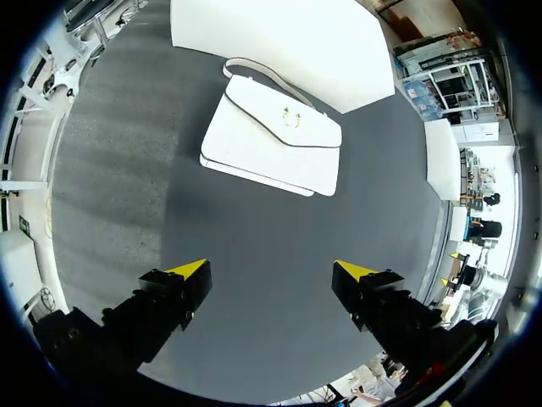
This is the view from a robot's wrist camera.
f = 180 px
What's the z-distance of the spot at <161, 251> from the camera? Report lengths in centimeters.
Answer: 23.4cm
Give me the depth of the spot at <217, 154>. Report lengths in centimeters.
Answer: 19.4cm
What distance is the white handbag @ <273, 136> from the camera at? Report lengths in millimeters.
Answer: 221mm
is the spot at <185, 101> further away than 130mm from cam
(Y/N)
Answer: Y
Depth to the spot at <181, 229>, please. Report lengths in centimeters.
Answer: 24.5cm
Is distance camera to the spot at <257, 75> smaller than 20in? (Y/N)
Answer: Y
